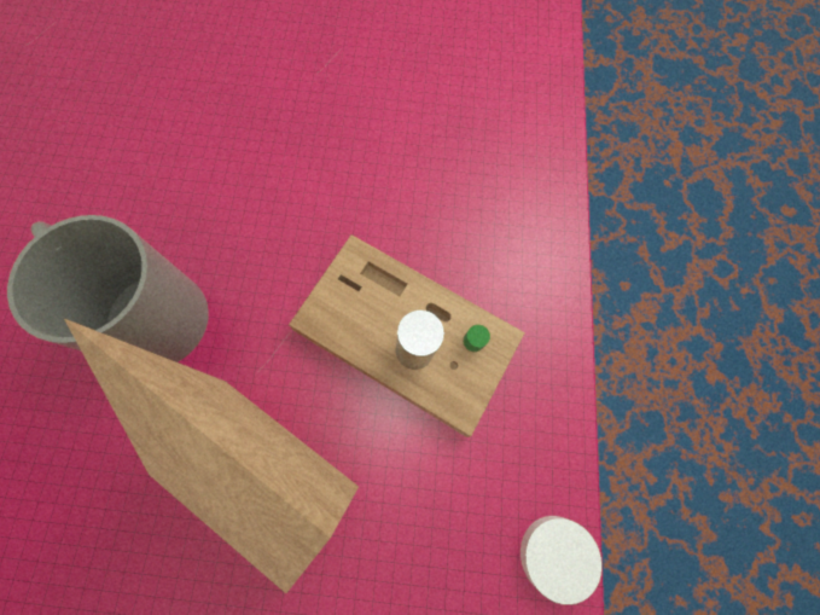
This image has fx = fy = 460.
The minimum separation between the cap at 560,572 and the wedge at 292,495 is 12 centimetres.
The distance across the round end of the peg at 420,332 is 3 centimetres.
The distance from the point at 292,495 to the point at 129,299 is 28 centimetres.
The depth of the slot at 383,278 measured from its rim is 1 centimetre.
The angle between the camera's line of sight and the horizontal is 73°.
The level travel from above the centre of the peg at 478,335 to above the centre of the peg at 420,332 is 5 centimetres.
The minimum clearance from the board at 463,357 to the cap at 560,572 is 7 centimetres.
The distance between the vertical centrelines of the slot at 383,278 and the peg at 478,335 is 9 centimetres.
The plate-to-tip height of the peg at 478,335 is 2 centimetres.
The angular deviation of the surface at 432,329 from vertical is 90°.
